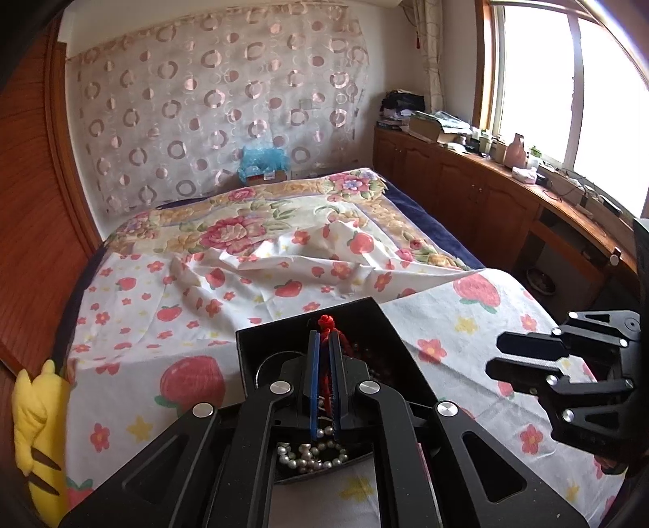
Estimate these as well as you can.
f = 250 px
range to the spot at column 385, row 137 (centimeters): 180
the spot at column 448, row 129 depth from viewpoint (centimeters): 124
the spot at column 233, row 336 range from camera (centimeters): 52
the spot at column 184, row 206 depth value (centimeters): 108
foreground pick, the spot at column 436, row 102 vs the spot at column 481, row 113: spot at column 481, row 113
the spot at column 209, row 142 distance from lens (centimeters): 149
